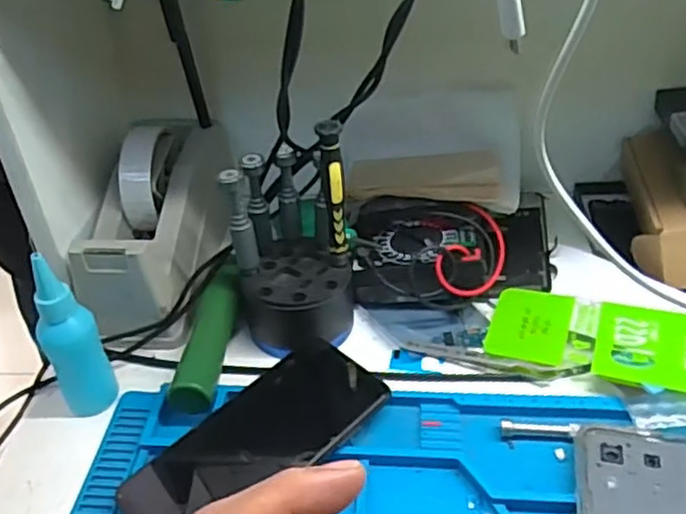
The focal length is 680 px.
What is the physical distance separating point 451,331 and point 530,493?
139 mm

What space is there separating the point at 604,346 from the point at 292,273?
0.22 meters

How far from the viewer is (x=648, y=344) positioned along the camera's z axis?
1.507 ft

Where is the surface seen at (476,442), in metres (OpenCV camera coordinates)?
(0.083, 0.115, 0.424)

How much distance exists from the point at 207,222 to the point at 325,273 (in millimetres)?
128

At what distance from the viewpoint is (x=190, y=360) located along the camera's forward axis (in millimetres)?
455

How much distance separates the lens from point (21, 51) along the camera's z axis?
438 mm

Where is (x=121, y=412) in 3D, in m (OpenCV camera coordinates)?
(-0.148, 0.104, 0.456)

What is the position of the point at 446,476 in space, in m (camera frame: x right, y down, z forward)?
(0.062, 0.132, 0.408)

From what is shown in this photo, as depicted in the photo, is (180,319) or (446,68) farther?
(446,68)

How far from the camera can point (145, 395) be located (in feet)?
1.54

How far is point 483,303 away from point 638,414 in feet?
0.47

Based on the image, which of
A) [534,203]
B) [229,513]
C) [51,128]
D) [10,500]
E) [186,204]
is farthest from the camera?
[534,203]

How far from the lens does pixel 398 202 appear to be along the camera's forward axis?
1.850 ft

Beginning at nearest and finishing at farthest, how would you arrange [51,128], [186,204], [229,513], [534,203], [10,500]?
[229,513], [10,500], [51,128], [186,204], [534,203]

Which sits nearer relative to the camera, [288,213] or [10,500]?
[10,500]

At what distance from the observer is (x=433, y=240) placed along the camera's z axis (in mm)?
522

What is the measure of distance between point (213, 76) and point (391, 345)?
283 mm

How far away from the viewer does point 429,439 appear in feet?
1.40

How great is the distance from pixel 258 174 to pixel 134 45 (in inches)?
8.01

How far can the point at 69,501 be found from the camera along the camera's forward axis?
411 mm

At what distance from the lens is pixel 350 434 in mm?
420

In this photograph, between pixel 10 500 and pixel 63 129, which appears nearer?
pixel 10 500
